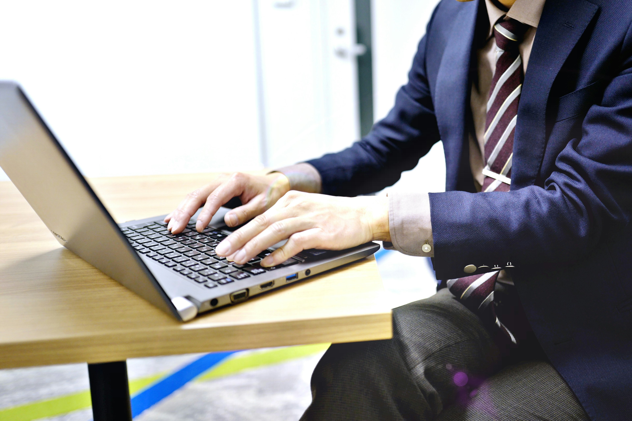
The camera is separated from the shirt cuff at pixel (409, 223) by 81.0 cm.
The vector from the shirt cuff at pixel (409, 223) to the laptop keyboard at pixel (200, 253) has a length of 25.5 cm.
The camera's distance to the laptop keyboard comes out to 76.5 cm.
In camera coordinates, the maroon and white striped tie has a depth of 97.6 cm.
